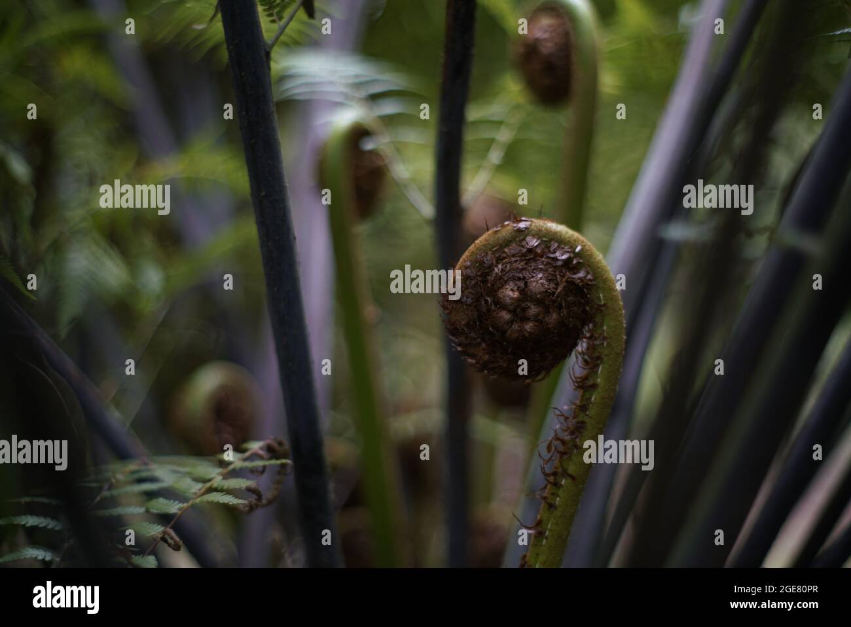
I want to know how far the brown fuzzy coil at (520, 305) is from the camera. I need it in centimeters.
32

From this vantage point, how far off is the small fern fiddlehead in background at (354, 301) in centimeters?
46

Quick one: how much further out is pixel (324, 539) than pixel (597, 407) in centimeters?
7

What distance separates pixel (158, 136) from the camera in centimeters?
65

